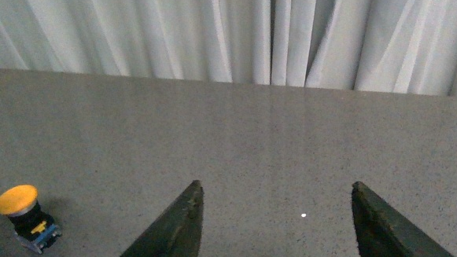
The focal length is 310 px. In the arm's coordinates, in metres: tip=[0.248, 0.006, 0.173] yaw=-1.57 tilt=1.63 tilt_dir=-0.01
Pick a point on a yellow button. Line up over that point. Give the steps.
Yellow button: at (18, 198)
Where the gripper would land: below the image
Error right in the image ≈ -0.256 m
Error up in the image ≈ 0.171 m
Image right, in the arm's axes = (cos(yaw), sin(yaw)) = (cos(-1.57), sin(-1.57)) = (0.001, -1.000)
Image up, in the arm's axes = (-sin(yaw), cos(yaw)) = (1.000, 0.001)
Move = error right × image right + error up × image up = -0.256 × (0.001, -1.000) + 0.171 × (1.000, 0.001) = (0.171, 0.256) m
New position = tip + move = (0.248, 0.006) + (0.171, 0.256) = (0.419, 0.262) m
Length of the move = √(0.171² + 0.256²) = 0.308 m
Lined up to begin with (within 0.02 m)? 0.308 ≥ 0.02, so no
